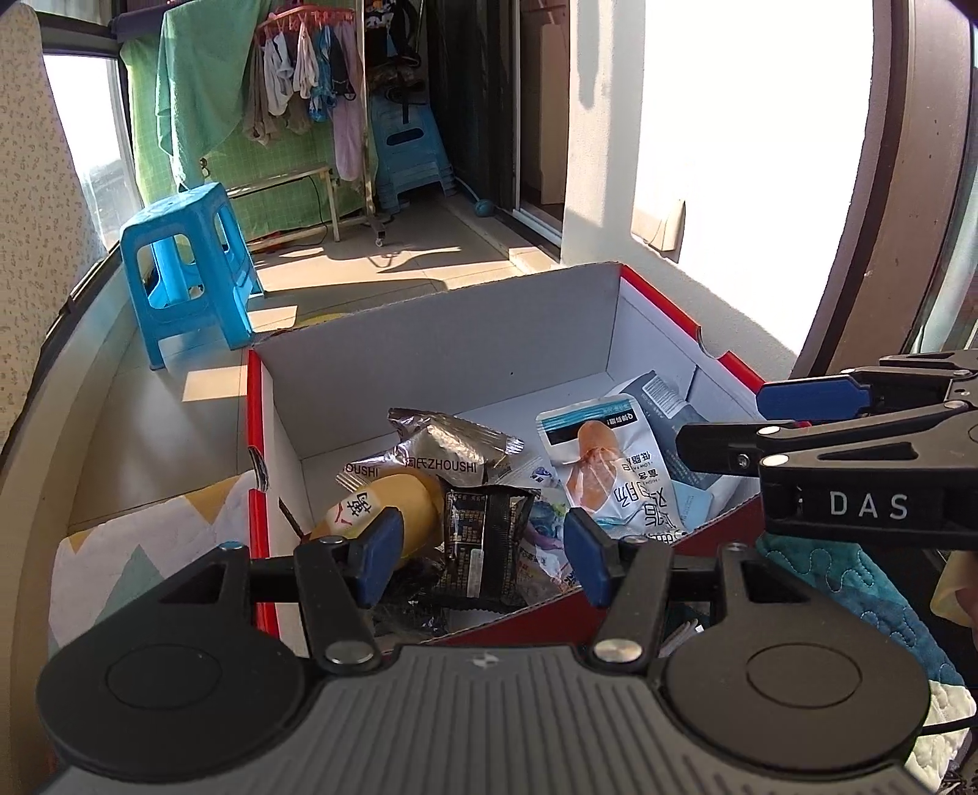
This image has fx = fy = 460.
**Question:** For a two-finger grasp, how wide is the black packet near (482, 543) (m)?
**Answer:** The real width of the black packet near (482, 543) is roughly 0.038 m.

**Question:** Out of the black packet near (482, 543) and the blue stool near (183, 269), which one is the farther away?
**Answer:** As for the black packet near (482, 543) and the blue stool near (183, 269), the farther away is the blue stool.

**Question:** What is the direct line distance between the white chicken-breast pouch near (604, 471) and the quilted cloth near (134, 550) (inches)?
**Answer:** Measured in 3D, the distance from the white chicken-breast pouch near (604, 471) to the quilted cloth near (134, 550) is 13.8 in.

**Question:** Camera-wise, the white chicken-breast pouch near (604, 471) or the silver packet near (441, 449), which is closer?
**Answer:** Comparing how far the white chicken-breast pouch near (604, 471) and the silver packet near (441, 449) are from the camera, the nearer is the white chicken-breast pouch.

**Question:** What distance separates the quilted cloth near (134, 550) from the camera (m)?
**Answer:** In camera coordinates, the quilted cloth near (134, 550) has a depth of 0.268 m.

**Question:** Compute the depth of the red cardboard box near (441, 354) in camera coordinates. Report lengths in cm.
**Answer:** The red cardboard box near (441, 354) has a depth from the camera of 32.6 cm.

